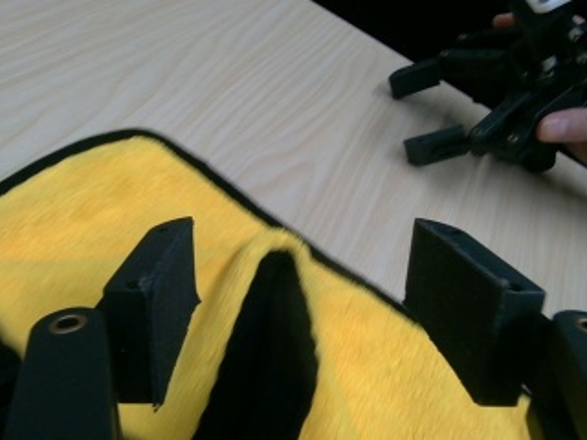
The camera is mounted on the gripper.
(1) Is pixel (195, 22) set back farther from the camera than pixel (479, 352)?
a: No
b: Yes
Solution: b
(2) Is pixel (378, 385) set back farther from the camera than pixel (266, 398)?
a: No
b: Yes
Solution: b
(3) Is pixel (378, 154) set back farther from the camera than pixel (360, 382)?
a: No
b: Yes
Solution: b
(4) What's the range from the camera to pixel (28, 164)?
a: 39.3 cm
b: 79.3 cm
c: 19.5 cm
Solution: c
(5) How far are pixel (360, 382) and pixel (28, 164) from each other?
a: 19.7 cm
b: 85.2 cm
c: 32.1 cm
d: 52.3 cm
Solution: a
